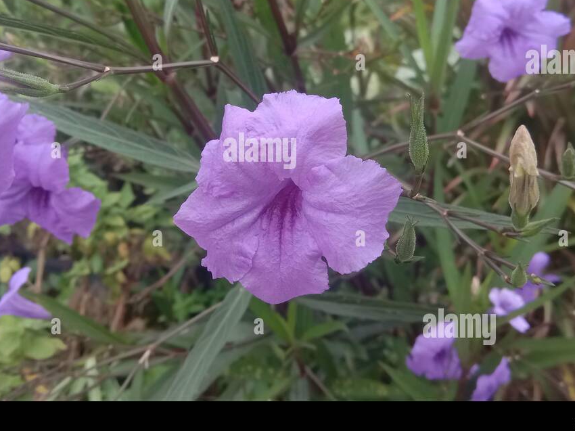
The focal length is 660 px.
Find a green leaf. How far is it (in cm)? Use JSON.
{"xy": [116, 138], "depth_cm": 19.4}
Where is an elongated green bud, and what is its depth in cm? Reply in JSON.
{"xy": [523, 177], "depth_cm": 15.1}
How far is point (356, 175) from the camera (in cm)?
13.1
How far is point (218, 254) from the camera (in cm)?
14.1
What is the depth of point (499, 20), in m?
0.248
